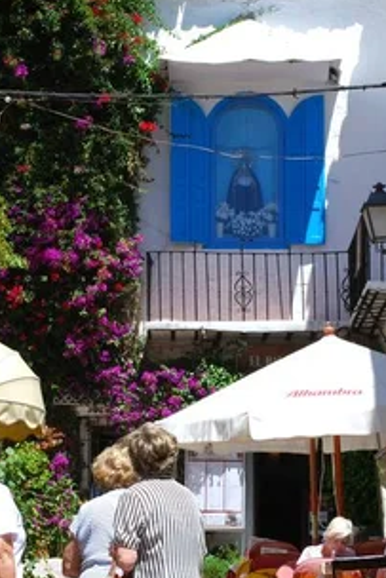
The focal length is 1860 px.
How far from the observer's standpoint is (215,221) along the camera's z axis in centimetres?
2616

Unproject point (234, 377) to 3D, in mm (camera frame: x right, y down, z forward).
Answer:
(579, 1224, 25712)

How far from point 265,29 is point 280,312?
3.98 m

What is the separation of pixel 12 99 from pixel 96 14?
164 centimetres

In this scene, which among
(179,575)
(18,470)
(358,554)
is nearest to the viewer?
(179,575)

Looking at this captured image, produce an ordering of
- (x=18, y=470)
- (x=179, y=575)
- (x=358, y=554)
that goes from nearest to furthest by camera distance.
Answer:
(x=179, y=575)
(x=358, y=554)
(x=18, y=470)

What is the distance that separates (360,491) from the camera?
25065 mm

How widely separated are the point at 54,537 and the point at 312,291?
5316 mm

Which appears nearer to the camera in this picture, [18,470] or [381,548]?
[381,548]

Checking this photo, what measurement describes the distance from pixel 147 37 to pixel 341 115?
2947mm

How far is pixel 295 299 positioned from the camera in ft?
84.4

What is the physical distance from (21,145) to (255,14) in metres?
3.91

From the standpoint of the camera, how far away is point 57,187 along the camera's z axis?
81.7 feet

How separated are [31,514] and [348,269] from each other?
606 centimetres

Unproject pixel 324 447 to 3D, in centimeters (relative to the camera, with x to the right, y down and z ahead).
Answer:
(133, 161, 1880)

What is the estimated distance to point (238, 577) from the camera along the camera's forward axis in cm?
1596

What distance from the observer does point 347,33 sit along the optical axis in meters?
26.2

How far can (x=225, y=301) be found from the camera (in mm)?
25590

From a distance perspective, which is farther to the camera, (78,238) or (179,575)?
(78,238)

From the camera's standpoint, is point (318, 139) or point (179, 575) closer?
point (179, 575)

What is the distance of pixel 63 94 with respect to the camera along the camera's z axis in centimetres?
2462

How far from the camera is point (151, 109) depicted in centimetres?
2578

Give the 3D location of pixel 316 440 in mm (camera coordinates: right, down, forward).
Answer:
(1141, 1395, 17126)
